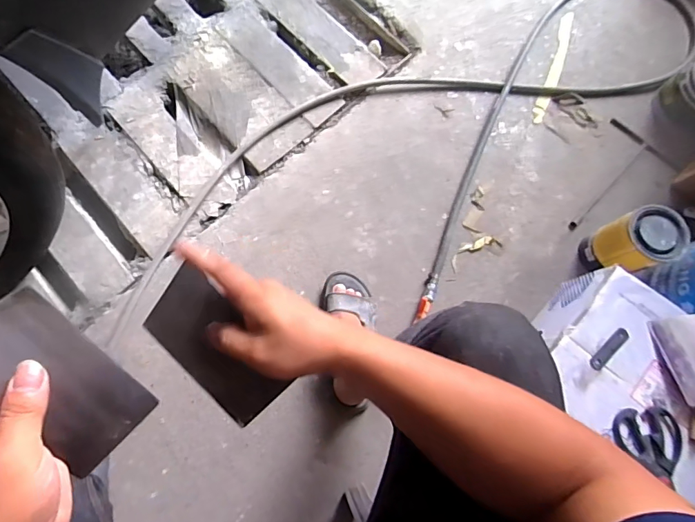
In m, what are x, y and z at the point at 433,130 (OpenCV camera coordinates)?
(0.185, -0.290, 1.020)

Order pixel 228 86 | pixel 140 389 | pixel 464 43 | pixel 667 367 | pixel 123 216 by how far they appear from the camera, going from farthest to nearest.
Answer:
pixel 464 43 → pixel 228 86 → pixel 123 216 → pixel 667 367 → pixel 140 389

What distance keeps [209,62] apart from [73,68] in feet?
1.680

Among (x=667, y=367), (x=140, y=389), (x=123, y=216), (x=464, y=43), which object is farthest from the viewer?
(x=464, y=43)

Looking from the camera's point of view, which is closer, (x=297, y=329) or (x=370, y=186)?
(x=297, y=329)

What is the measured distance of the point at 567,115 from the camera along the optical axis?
112.8 cm

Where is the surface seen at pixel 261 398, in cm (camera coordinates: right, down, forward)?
(-7.7, 11.9, 36.8)

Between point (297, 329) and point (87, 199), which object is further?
point (87, 199)

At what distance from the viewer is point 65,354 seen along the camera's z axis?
0.266m

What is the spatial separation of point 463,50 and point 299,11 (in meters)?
0.418

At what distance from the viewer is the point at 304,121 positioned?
1.012 metres

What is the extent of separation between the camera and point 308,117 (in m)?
1.017

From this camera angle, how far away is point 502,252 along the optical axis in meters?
0.991

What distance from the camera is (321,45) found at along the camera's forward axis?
1.070 m

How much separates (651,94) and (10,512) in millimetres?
1462

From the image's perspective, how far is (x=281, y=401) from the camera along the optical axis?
830 millimetres

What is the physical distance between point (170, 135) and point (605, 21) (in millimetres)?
1134

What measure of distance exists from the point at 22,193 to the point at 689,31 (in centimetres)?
157.8

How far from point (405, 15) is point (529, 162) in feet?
1.607

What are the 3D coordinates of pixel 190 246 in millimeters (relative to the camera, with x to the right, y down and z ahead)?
(-125, -11, 328)

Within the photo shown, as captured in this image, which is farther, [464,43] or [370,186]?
[464,43]

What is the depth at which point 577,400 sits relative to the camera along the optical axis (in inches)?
29.87

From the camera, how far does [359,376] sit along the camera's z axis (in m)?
0.338
